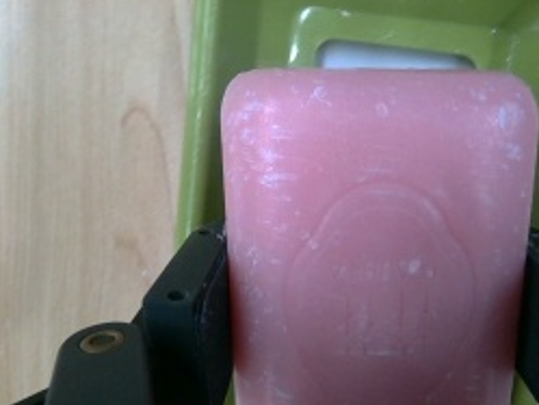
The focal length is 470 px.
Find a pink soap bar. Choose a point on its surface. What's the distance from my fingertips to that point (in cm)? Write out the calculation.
Where the fingertips would meet: pixel (362, 257), depth ≈ 11.2 cm
Pink soap bar: pixel (379, 157), depth ≈ 7.2 cm
Ahead = object depth - fingertip depth = 7.2 - 11.2 = -4.0 cm
Right of the fingertips ≈ -0.1 cm
Down from the fingertips ≈ -1.6 cm
Total distance = sqrt(ahead^2 + right^2 + down^2) = sqrt((-4.0)^2 + (-0.1)^2 + (-1.6)^2) = 4.3 cm
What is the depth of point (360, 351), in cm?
8.0
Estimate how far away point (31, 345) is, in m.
0.167
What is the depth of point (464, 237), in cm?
7.5
